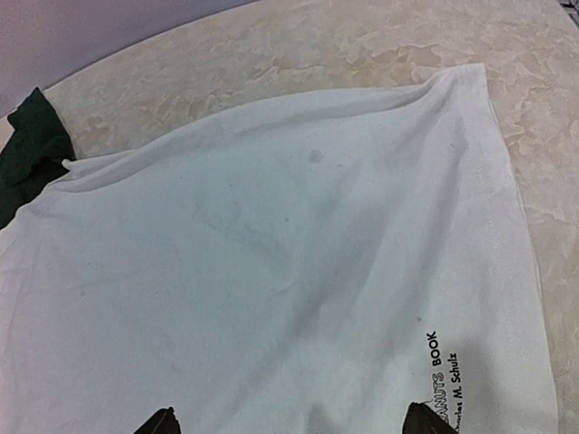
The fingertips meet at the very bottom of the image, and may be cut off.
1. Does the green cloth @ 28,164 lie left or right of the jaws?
Left
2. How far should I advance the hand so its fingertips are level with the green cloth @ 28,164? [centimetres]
28.1 cm
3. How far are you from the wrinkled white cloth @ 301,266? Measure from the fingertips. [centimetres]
13.7 cm
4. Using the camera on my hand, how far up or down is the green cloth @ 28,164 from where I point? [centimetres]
Up: 3.6 cm
